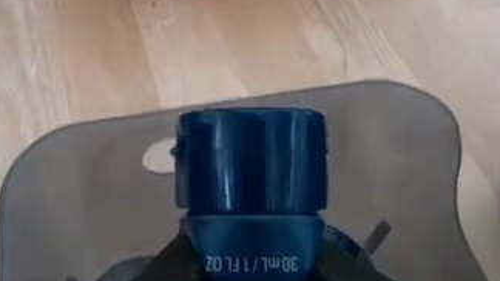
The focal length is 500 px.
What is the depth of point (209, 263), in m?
0.083
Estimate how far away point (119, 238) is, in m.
0.210
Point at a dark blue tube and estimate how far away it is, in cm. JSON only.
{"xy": [252, 209], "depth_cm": 8.3}
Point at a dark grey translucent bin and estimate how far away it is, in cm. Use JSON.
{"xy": [85, 172], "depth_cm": 17.7}
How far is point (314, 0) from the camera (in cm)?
31.1
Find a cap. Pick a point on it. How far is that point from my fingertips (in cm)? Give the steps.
Where the fingertips would meet: pixel (242, 244), depth ≈ 10.9 cm
Cap: pixel (252, 164), depth ≈ 8.3 cm
Ahead = object depth - fingertip depth = 8.3 - 10.9 = -2.6 cm
Right of the fingertips ≈ -0.1 cm
Down from the fingertips ≈ -1.8 cm
Total distance = √(ahead² + right² + down²) = √((-2.6)² + (-0.1)² + (-1.8)²) = 3.2 cm
